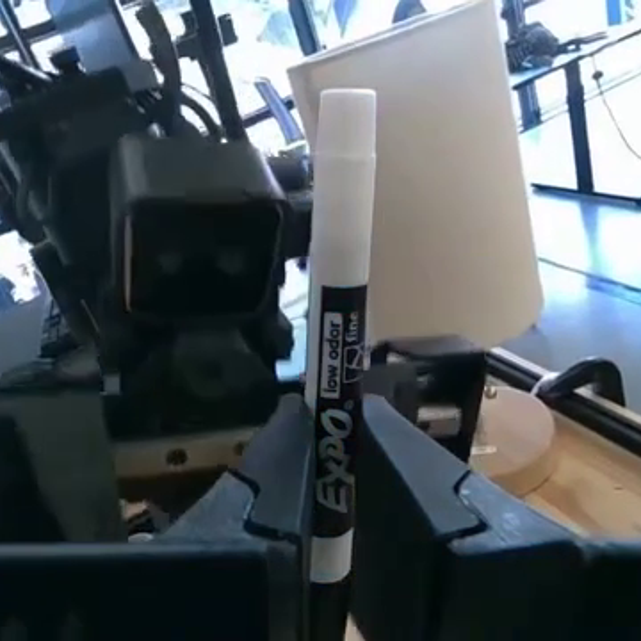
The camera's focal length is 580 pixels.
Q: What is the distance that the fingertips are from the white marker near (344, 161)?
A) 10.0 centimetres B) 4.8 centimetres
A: B
